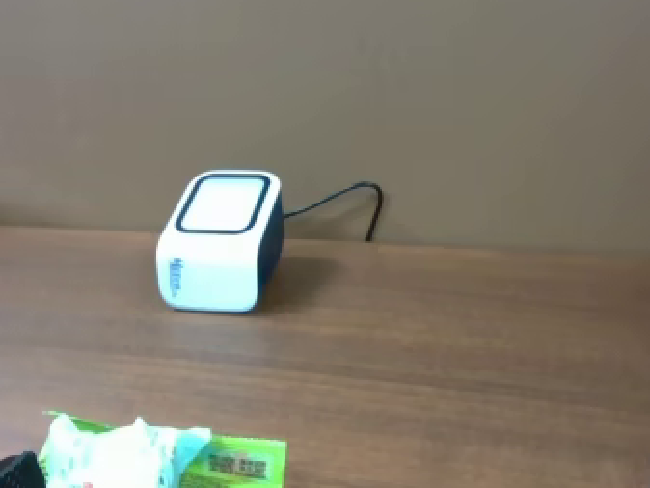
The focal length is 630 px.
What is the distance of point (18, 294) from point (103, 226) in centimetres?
16.3

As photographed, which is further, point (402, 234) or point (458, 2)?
point (402, 234)

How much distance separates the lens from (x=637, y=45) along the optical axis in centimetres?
51.3

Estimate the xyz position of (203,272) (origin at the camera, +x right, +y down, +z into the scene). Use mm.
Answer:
(-99, 24, 515)

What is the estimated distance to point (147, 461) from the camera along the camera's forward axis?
28.8 cm

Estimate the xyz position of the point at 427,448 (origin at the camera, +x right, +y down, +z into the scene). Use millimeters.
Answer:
(60, 120, 362)

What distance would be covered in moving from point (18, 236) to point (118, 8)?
0.926 ft

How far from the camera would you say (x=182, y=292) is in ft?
1.73

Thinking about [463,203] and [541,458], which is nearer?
[541,458]

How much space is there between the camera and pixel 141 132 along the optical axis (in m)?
0.67

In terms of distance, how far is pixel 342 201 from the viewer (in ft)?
2.10

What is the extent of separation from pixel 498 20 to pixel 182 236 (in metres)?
0.32

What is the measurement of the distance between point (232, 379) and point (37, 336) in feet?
0.60

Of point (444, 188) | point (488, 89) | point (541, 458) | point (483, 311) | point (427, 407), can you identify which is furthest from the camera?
point (444, 188)

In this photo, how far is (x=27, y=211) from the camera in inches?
29.41

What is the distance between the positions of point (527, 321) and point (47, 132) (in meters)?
0.54

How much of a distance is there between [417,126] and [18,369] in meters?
0.39

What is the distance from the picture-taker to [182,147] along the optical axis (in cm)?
66.0

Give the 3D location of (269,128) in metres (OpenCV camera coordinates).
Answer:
(-0.055, -0.115, 0.628)

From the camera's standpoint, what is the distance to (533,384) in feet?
1.35

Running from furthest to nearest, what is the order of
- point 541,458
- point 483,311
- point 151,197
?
point 151,197 → point 483,311 → point 541,458

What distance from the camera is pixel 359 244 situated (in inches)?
25.16

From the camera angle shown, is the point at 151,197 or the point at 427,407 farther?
the point at 151,197
